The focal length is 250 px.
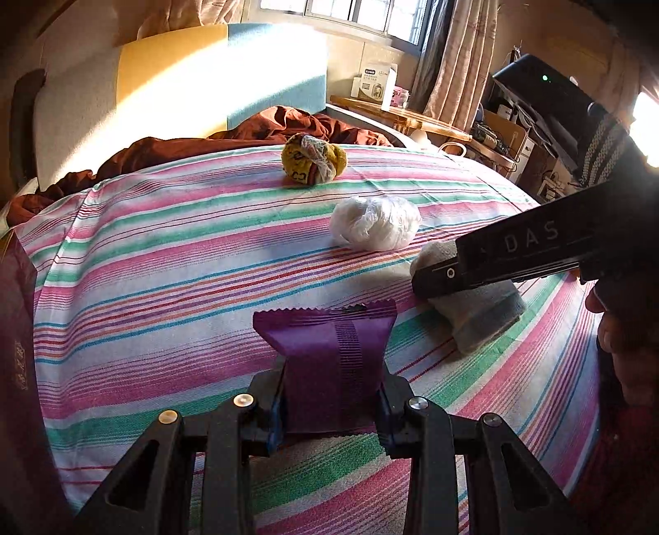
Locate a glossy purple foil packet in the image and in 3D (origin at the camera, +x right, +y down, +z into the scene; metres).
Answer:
[330, 358], at (0.001, 0.025, 0.086)

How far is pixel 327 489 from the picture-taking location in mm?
79

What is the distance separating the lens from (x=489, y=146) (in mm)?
1220

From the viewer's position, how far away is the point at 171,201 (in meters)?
0.202

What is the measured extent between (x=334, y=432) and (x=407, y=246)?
0.533 feet

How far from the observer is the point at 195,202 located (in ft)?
0.676

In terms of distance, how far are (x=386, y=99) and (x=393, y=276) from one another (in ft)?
3.888

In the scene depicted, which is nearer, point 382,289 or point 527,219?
point 527,219

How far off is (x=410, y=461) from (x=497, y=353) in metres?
0.098

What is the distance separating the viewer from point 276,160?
0.967ft

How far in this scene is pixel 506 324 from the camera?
116 mm

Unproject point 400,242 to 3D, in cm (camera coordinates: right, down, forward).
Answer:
(5.7, -3.5, 19.0)

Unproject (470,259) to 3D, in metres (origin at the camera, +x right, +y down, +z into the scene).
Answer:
(0.053, -0.010, 0.083)

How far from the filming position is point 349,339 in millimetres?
90

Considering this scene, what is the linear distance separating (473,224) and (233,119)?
31.13 inches

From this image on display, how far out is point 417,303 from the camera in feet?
0.529

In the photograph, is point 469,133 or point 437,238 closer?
point 437,238

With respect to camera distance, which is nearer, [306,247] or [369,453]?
[369,453]
